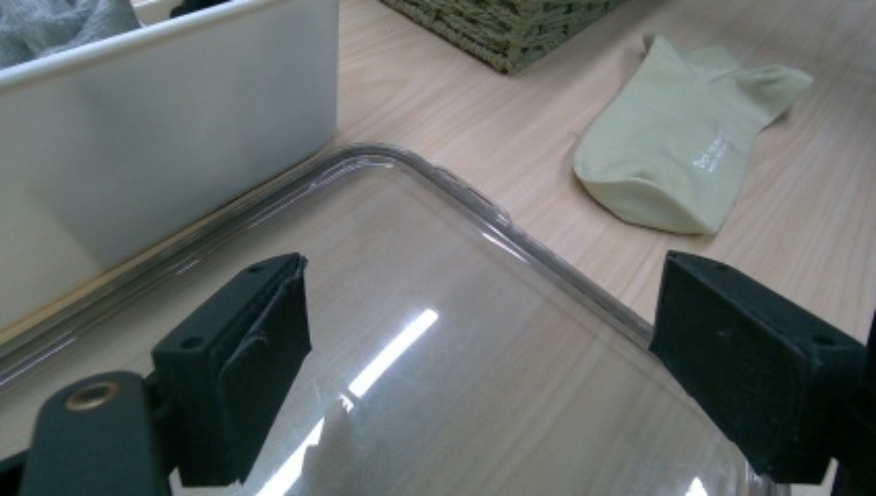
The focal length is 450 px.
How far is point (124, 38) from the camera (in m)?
0.106
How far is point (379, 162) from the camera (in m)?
0.198
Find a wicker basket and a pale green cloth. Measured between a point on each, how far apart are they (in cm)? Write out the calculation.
Wicker basket: at (507, 32), depth ≈ 23.5 cm
Pale green cloth: at (664, 149), depth ≈ 22.8 cm
Gap across the image ≈ 10.2 cm
Depth gap = 23.5 − 22.8 = 0.7 cm
Straight-line distance = √(gap across the image² + depth gap²) = √(10.2² + 0.7²) = 10.2 cm
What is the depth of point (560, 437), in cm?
14.0
